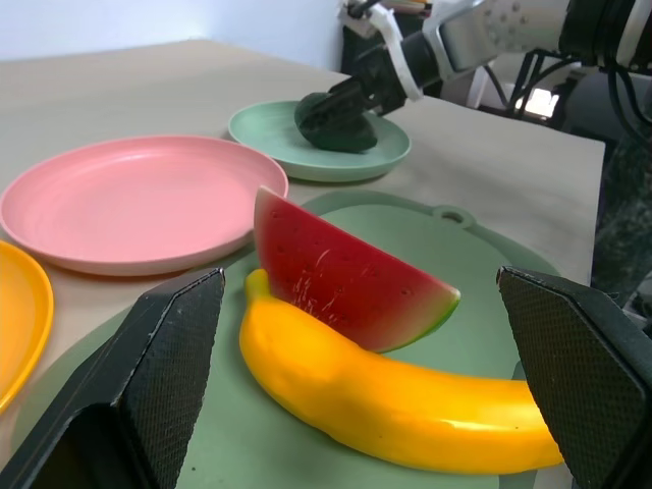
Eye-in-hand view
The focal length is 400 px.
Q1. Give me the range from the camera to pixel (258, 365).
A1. 173 millimeters

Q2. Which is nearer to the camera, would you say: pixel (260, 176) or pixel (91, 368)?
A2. pixel (91, 368)

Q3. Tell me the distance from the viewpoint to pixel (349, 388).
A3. 162 millimeters

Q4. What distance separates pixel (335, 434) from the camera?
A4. 165 millimeters

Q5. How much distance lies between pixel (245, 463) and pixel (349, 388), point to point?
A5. 52 millimeters

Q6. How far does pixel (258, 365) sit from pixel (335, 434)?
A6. 43 millimeters

